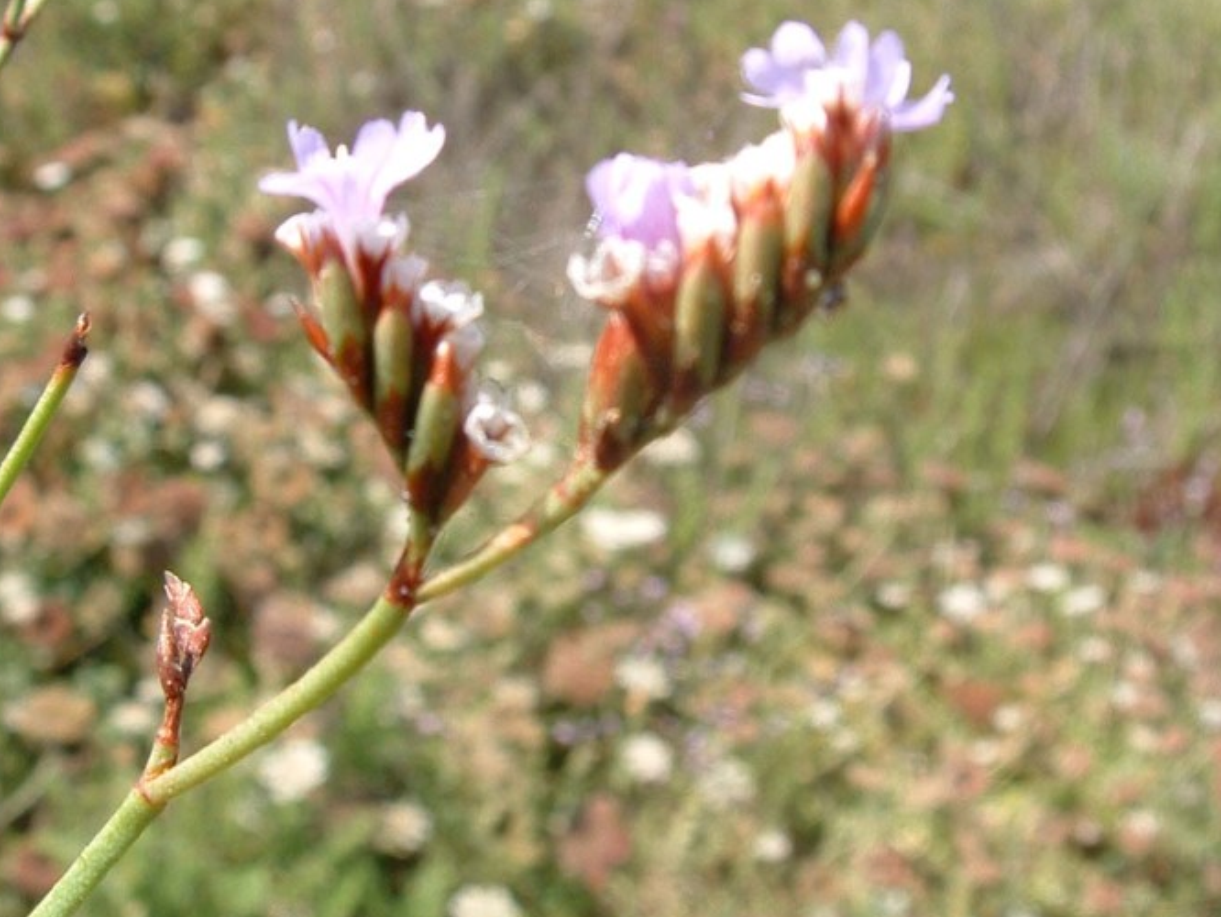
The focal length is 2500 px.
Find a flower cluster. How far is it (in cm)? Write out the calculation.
Position in the image: (739, 232)
Edges: (585, 448), (897, 37)
Size in pixels = sqrt((897 - 585)**2 + (448 - 37)**2) = 516 px
Real size ~ 2.1 cm
Distance from the camera = focal length * real size / size in pixels = 2500 * 2.1 / 516 = 10.2 cm
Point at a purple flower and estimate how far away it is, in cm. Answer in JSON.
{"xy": [842, 76], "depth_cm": 10.0}
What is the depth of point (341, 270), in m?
0.101
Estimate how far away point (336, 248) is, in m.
0.100
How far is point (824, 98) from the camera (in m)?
0.101
